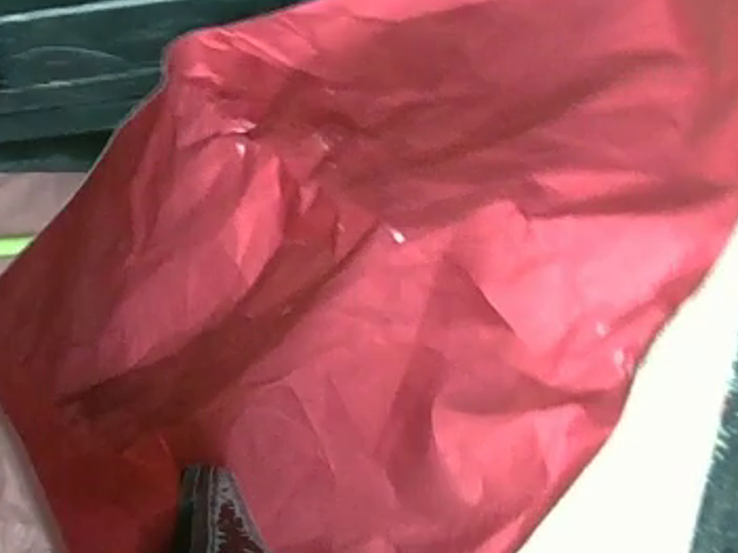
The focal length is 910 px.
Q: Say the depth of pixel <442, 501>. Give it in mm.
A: About 163 mm.
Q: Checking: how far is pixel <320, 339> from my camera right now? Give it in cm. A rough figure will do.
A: About 16 cm.
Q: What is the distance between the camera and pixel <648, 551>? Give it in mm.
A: About 286 mm.
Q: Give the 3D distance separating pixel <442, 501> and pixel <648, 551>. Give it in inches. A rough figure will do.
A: About 6 in.
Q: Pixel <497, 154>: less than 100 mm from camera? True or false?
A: False.
